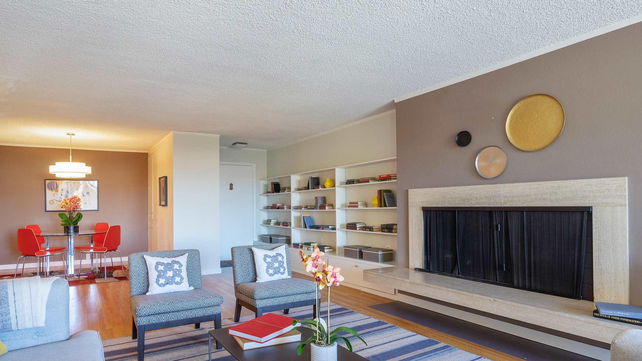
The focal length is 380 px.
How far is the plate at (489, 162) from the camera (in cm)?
349.7
